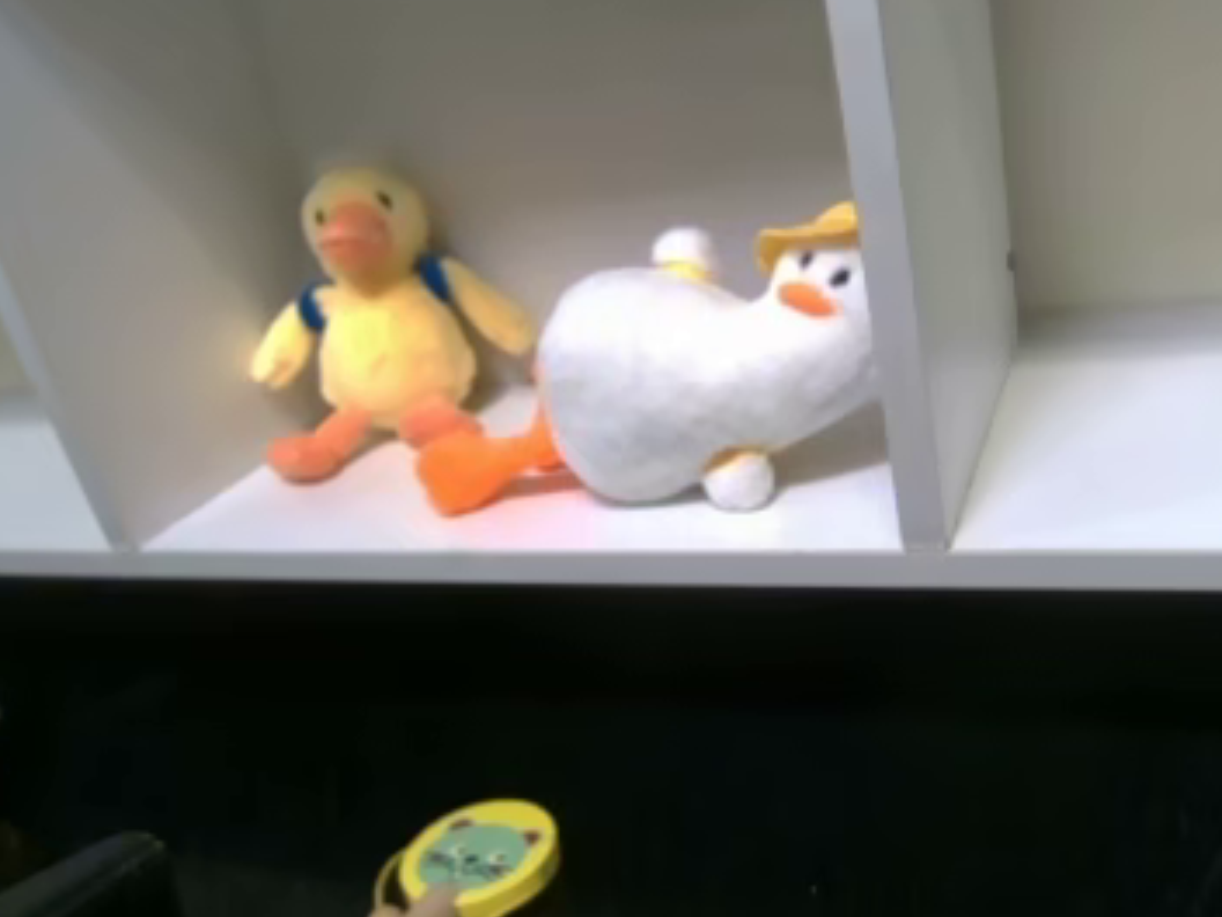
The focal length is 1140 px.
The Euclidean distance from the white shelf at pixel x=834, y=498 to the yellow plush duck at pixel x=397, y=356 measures 21.4cm.
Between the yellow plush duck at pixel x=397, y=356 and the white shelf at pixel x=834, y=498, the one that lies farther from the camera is the yellow plush duck.
